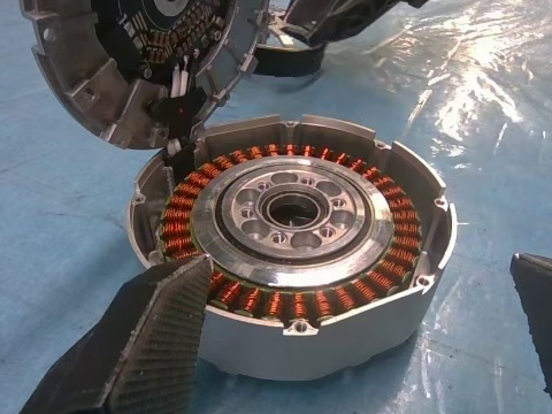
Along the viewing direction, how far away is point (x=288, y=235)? The camera is 12.5 cm from point (x=288, y=235).
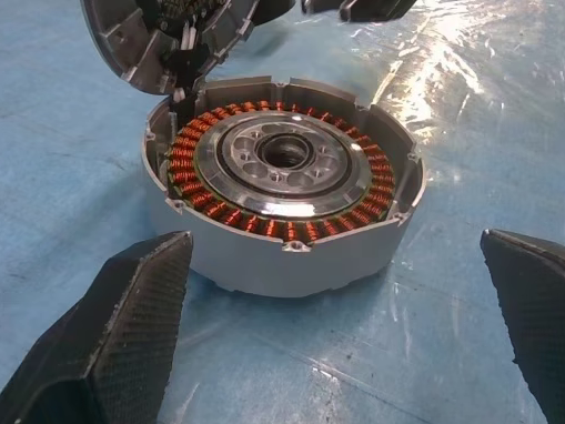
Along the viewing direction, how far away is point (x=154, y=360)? The camera is 8.1 cm from point (x=154, y=360).
